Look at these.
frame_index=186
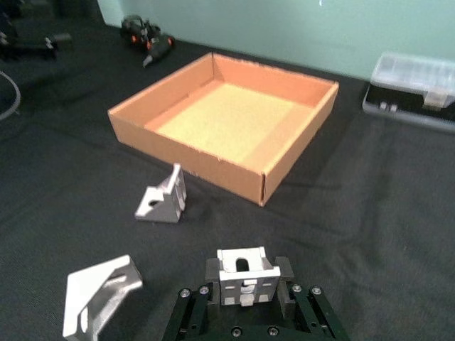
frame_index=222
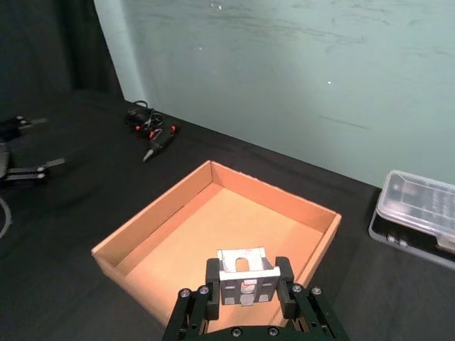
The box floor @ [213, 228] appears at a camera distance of 367 millimeters.
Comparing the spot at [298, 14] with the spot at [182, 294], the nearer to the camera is the spot at [182, 294].
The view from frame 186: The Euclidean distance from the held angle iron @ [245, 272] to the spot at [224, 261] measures 17 millimeters.
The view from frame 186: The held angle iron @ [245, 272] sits 147 millimeters from the camera.
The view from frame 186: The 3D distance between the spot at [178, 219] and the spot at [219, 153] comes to 98 millimeters.
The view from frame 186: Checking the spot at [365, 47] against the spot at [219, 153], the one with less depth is the spot at [219, 153].
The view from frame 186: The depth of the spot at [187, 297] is 133 millimeters.
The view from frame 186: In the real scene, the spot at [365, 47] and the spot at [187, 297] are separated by 727 millimeters, point to point.
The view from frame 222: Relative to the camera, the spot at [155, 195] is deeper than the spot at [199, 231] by 63 millimeters.
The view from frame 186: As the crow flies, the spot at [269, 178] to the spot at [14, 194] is 252 millimeters.
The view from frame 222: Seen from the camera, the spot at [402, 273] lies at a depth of 309 millimeters.
